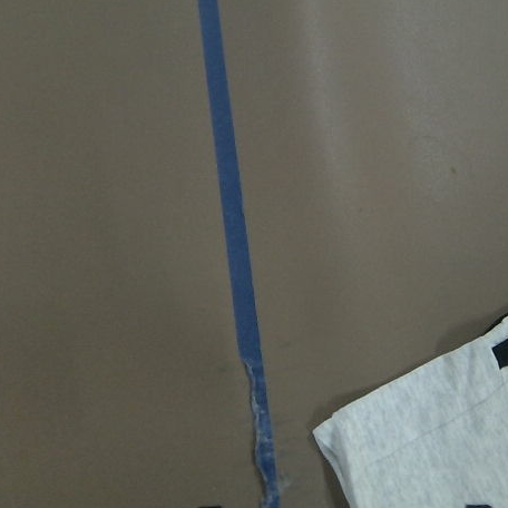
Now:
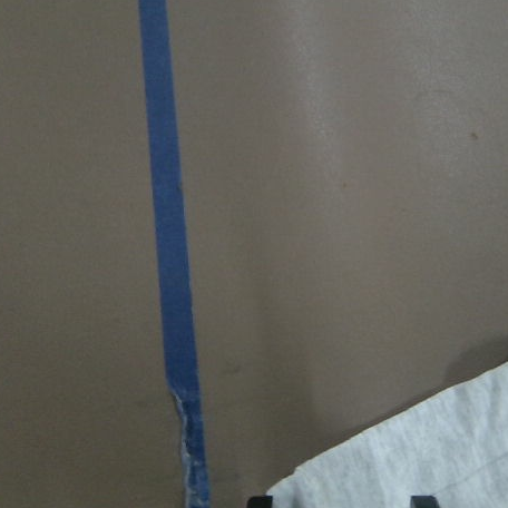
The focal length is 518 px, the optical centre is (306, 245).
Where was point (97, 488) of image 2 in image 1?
[195, 429]
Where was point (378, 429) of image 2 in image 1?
[389, 386]
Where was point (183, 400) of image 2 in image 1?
[251, 366]
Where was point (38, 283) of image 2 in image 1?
[146, 284]
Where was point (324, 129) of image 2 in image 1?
[344, 168]
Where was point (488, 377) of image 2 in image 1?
[467, 347]
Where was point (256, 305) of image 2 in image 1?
[300, 298]
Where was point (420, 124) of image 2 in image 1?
[413, 162]
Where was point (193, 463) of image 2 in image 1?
[260, 412]
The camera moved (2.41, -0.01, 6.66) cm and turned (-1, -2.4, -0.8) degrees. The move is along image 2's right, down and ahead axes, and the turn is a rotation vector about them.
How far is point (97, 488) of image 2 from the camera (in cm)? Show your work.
In image 1: (195, 429)
Lens distortion: small
With the camera's turn undone = (195, 429) rotated by (1, 2.4, 0.8) degrees = (216, 416)
Disparity in x = 216 - 97 = 119 px
Pixels from centre = 216 - 306 = -90 px
Depth = (focal length * move right - pixels from centre * move ahead) / disparity = (518 * 2.41 - (-90) * 6.66) / 119 = (1248.38 - (-599.4)) / 119 = 1847.78 / 119 = 15.5 cm
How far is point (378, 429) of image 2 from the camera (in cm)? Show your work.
In image 1: (389, 386)
Lens distortion: small
With the camera's turn undone = (389, 386) rotated by (1, 2.4, 0.8) degrees = (409, 379)
Disparity in y = 379 - 429 = -50 px
Pixels from centre = 379 - 245 = 134 px
Depth = (focal length * move down - pixels from centre * move ahead) / disparity = (518 * (-0.01) - 134 * 6.66) / (-50) = (-5.18 - 892.44) / (-50) = -897.62 / (-50) = 18.0 cm
